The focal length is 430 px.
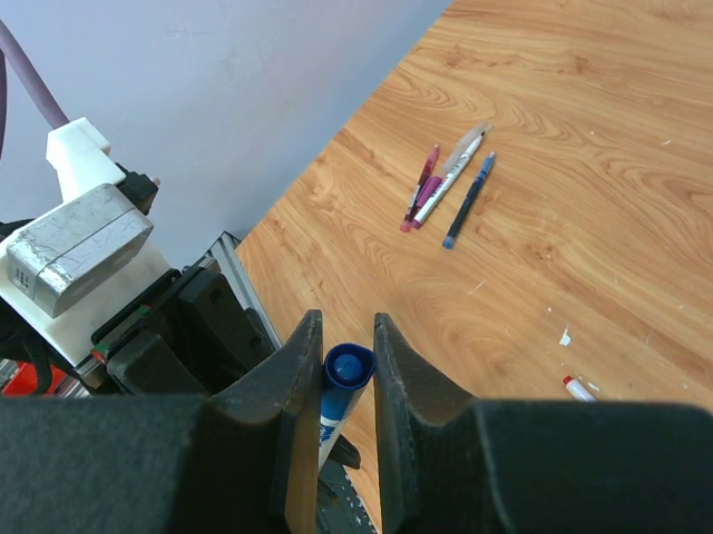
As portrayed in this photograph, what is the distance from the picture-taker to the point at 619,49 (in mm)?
437

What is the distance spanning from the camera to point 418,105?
0.596 metres

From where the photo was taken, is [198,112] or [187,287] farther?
[198,112]

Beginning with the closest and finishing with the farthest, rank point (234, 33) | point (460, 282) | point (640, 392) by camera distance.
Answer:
point (640, 392)
point (460, 282)
point (234, 33)

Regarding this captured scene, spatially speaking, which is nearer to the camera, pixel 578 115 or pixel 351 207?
pixel 578 115

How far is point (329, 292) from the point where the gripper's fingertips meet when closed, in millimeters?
386

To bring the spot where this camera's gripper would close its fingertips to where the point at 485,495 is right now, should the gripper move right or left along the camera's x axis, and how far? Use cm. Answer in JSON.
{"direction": "right", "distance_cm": 1.6}

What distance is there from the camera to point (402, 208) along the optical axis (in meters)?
0.524

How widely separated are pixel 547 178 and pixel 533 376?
19.4cm

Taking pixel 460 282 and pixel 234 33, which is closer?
pixel 460 282

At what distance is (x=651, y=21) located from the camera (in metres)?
0.430

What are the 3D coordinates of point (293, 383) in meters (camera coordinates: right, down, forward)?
(-0.012, 0.024, 0.087)

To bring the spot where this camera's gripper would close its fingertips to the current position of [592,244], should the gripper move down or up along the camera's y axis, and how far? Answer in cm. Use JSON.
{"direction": "up", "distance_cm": 3.7}

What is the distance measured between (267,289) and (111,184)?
460 mm

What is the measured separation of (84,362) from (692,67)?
510 mm

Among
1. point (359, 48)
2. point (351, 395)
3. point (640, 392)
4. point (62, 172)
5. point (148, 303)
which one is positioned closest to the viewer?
point (351, 395)

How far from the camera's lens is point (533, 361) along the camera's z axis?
0.351 m

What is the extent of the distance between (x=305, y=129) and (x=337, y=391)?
0.655 m

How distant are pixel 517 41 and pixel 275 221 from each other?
415 mm

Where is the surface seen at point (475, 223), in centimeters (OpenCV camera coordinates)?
(12.6, -4.3, 44.9)

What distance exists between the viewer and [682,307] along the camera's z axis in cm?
30.5

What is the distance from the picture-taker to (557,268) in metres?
0.373

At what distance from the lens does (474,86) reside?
54.6 cm

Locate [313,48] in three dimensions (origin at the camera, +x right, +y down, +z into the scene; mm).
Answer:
(-61, -333, 663)

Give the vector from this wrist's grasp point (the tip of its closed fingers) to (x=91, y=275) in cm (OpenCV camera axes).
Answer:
(-8.6, -1.6, 0.3)

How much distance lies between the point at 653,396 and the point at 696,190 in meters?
0.166

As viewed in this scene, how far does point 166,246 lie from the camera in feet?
2.394
